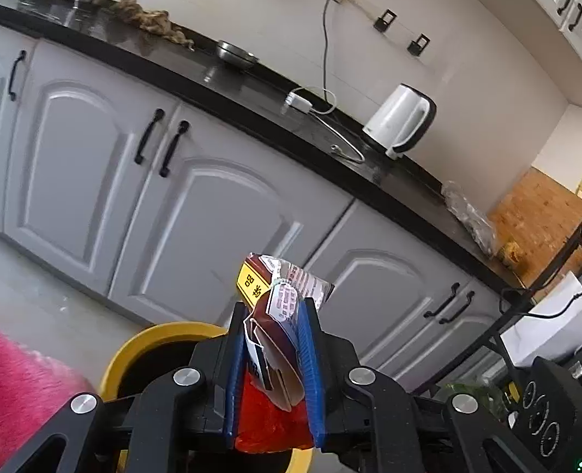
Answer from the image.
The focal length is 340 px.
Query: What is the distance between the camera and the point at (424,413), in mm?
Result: Roughly 71 millimetres
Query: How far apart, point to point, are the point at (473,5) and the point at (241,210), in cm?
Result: Roughly 112.0 centimetres
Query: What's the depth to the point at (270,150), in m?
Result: Roughly 0.620 metres
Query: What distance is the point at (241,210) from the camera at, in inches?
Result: Roughly 27.0 inches
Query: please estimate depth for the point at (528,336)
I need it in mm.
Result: Roughly 651 millimetres
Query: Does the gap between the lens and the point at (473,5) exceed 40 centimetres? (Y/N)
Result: Y
